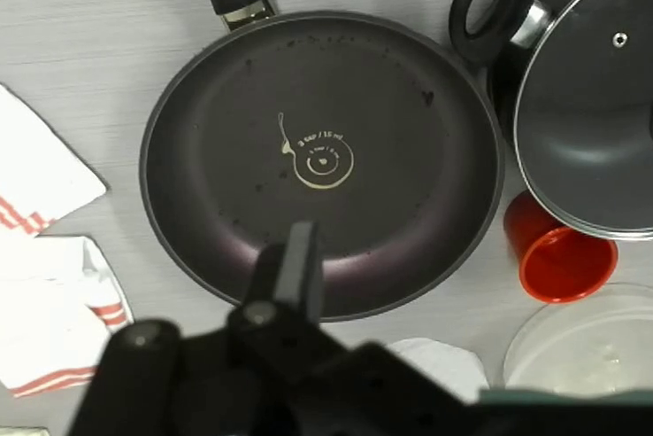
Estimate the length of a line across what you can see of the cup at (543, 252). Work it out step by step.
Physical size ≈ 10.7 cm
Edges: (504, 229), (601, 286)
Size in pixels = √((601 - 504)² + (286 - 229)²) = 113 px
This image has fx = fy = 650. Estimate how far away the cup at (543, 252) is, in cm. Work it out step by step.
Distance from the camera = focal length · physical size / size in pixels = 650 · 10.7 / 113 = 61.5 cm
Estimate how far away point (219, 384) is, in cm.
11.0
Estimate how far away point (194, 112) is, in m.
0.573
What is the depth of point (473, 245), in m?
0.623
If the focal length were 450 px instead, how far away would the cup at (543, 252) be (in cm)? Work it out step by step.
Distance from the camera = focal length · physical size / size in pixels = 450 · 10.7 / 113 = 42.6 cm
